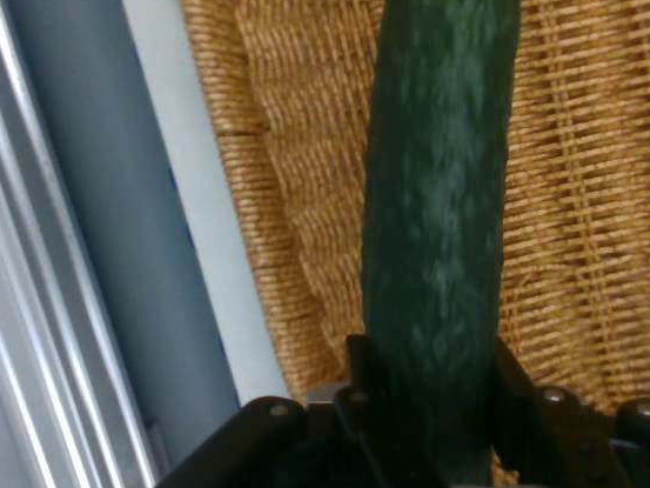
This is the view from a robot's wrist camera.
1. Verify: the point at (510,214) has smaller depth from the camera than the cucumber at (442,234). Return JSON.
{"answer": false}
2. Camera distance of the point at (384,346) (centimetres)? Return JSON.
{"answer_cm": 15.8}
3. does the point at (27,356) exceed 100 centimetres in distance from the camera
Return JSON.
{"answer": false}
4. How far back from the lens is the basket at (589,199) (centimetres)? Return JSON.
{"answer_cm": 26.1}
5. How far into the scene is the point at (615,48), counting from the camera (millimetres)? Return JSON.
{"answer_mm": 250}
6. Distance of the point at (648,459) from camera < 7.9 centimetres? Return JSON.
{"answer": false}
